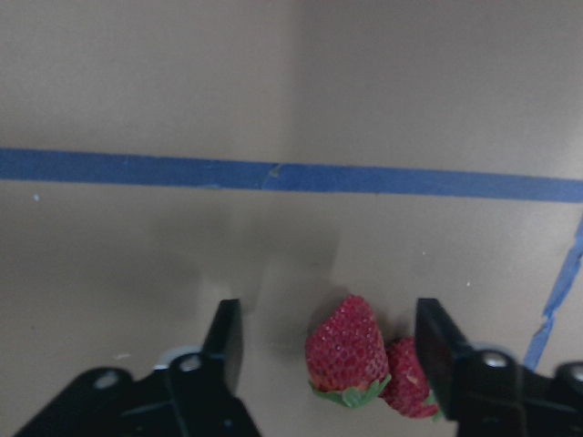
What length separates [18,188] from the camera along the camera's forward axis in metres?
0.13

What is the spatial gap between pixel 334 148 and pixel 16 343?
0.423 ft

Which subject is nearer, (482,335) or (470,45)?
(470,45)

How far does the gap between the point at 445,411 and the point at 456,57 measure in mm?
110

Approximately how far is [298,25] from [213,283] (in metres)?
0.09

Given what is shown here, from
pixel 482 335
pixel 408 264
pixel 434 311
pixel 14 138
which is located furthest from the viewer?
pixel 482 335

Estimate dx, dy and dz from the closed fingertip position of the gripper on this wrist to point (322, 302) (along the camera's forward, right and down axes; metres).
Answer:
(0.010, -0.002, -0.005)

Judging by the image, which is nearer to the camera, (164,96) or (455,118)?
(164,96)

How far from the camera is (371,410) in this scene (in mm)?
201

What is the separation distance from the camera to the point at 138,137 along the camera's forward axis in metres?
0.13

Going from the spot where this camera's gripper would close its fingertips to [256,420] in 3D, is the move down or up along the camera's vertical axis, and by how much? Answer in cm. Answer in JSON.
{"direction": "down", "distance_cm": 5.1}

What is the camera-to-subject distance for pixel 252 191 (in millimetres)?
144

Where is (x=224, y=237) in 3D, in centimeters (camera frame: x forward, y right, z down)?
(14.8, -2.6, 0.7)

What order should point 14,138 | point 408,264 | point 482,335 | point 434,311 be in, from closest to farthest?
point 14,138, point 434,311, point 408,264, point 482,335

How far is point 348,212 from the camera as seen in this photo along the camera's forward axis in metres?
0.15

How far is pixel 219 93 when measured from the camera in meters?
0.13

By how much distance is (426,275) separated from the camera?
17.5cm

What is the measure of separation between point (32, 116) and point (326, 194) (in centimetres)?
9.3

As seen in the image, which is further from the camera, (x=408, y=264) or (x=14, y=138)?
(x=408, y=264)

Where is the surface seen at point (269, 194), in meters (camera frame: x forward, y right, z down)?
(0.145, -0.010, -0.008)

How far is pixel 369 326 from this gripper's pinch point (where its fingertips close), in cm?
1.5

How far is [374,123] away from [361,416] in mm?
139

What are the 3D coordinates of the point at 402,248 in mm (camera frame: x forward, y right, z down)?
(167, 40, 12)

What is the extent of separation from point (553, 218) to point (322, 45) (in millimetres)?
122

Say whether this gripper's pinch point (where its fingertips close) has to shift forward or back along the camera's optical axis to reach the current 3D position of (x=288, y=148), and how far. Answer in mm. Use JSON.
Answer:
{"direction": "back", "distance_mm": 19}

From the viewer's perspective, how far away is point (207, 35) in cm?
12.2

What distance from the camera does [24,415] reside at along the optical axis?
6.30 inches
